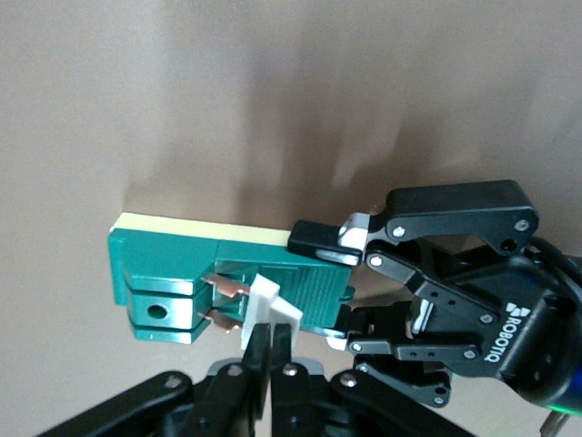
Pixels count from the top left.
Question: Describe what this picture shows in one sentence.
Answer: A black Robotiq gripper holds a teal device with copper-coloured contacts and a white lever, while another black gripper reaches in from the bottom edge, against a plain beige surface.

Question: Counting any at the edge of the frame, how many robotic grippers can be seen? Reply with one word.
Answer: Two

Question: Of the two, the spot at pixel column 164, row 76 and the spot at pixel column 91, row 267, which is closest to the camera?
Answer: the spot at pixel column 164, row 76

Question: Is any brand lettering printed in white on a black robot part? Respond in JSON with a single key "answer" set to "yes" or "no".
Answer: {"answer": "yes"}

